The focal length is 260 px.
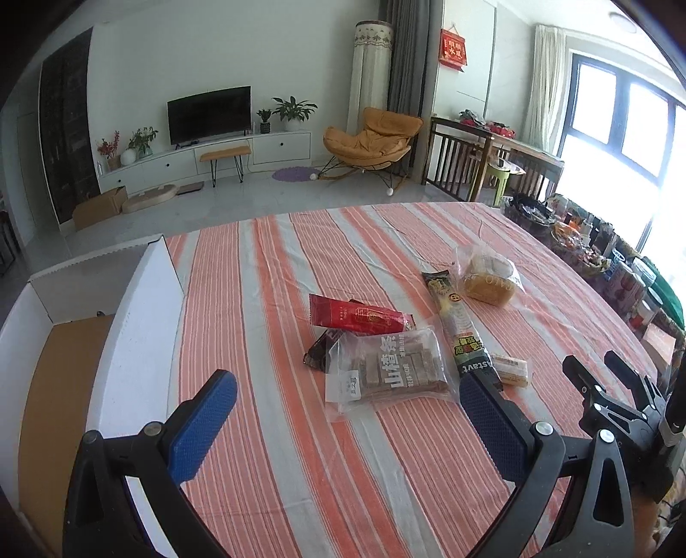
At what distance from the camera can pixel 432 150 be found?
205.9 cm

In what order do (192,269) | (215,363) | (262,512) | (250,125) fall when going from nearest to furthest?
(262,512) → (215,363) → (192,269) → (250,125)

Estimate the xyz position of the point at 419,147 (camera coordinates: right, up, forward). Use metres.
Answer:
(0.692, 1.387, 2.152)

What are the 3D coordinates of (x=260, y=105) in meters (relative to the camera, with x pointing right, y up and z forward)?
(-0.848, 1.867, 2.020)

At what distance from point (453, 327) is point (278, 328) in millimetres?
206

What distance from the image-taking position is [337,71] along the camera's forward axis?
2005 mm

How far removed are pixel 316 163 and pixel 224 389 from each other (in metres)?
2.875

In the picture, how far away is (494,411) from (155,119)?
3072mm

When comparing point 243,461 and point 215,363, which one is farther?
point 215,363

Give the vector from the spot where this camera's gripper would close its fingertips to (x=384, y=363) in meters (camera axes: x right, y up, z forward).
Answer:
(0.038, -0.032, 0.119)

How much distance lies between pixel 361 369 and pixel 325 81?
113.99 inches

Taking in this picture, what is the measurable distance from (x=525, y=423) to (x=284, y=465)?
0.635 ft

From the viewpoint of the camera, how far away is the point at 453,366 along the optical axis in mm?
273

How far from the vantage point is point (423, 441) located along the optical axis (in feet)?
0.685

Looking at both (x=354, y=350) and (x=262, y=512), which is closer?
(x=262, y=512)

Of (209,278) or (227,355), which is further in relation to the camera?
(209,278)

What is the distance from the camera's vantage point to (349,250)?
1.425ft

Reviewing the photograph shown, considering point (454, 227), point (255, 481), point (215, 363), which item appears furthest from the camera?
point (454, 227)

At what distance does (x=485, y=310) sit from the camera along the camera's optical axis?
0.347m

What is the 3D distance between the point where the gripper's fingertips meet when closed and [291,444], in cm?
12.8

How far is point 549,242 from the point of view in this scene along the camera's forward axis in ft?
2.168

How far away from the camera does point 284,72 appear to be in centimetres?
187.1

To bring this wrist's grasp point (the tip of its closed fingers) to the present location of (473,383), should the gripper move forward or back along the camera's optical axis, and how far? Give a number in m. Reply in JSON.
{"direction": "back", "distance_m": 0.036}

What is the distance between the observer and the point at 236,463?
180 mm

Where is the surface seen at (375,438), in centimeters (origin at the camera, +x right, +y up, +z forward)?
(2.6, -12.8, 21.1)

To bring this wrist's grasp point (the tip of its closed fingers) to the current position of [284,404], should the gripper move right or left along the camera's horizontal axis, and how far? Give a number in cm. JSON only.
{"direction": "left", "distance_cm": 5.8}

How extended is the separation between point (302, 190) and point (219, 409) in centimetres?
210.2
